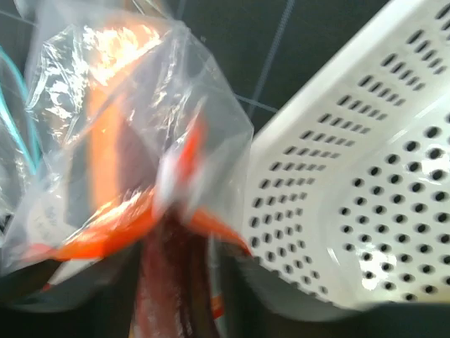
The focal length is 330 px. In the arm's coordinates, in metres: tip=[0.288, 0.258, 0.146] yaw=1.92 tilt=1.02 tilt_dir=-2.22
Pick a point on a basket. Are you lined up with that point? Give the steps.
Basket: pixel (347, 210)
Going straight down, the gripper lands at: (178, 241)
Offset right in the picture: about 0.039 m
Offset up in the picture: about 0.007 m
Picture right, in the arm's axes = (cos(yaw), sin(yaw)) = (cos(1.92), sin(1.92)) = (-0.342, 0.940)
Picture up, in the arm's axes = (-sin(yaw), cos(yaw)) = (-0.940, -0.342)
Move = offset right * picture right + offset up * picture up = 0.039 * (-0.342, 0.940) + 0.007 * (-0.940, -0.342) = (-0.020, 0.034) m
Target = tip + move = (0.288, 0.258) + (-0.020, 0.034) = (0.268, 0.292) m
Distance to move = sqrt((-0.020)^2 + 0.034^2) = 0.039 m
Lined up (within 0.02 m)? 0.039 >= 0.02, so no
